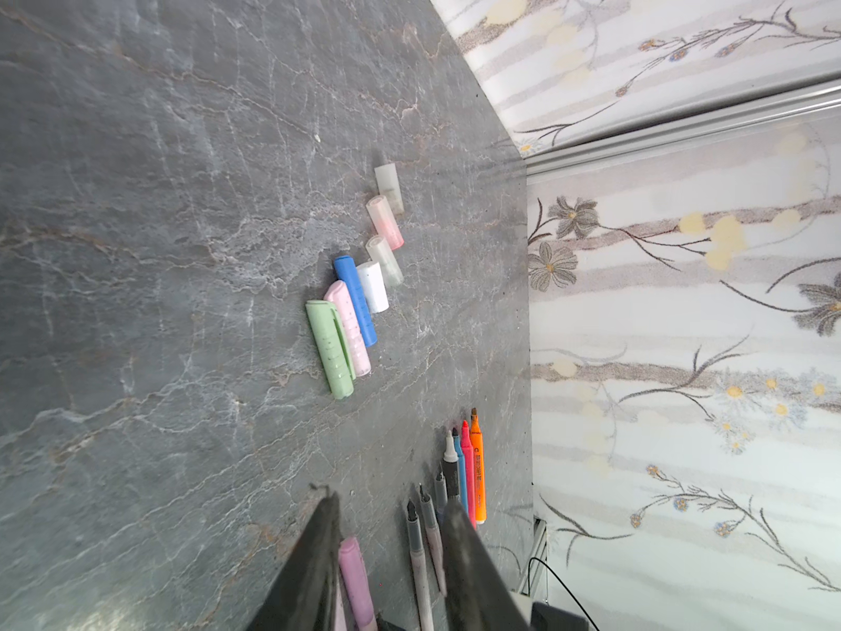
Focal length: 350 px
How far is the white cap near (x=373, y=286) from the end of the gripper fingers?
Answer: 6.1 in
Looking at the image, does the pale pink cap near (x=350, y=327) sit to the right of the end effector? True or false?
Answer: false
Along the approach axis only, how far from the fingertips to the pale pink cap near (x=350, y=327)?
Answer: 5.0 in
